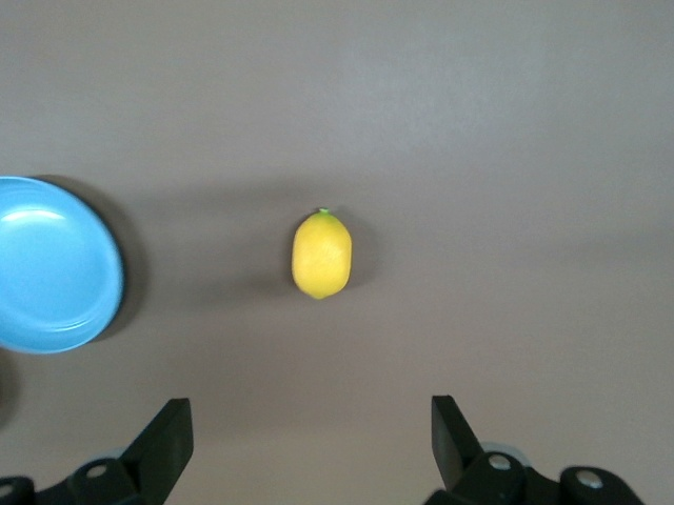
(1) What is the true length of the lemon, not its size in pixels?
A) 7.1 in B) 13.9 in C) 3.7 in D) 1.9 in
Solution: C) 3.7 in
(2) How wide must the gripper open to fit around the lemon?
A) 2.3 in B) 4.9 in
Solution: A) 2.3 in
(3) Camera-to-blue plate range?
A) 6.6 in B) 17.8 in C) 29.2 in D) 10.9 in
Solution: B) 17.8 in
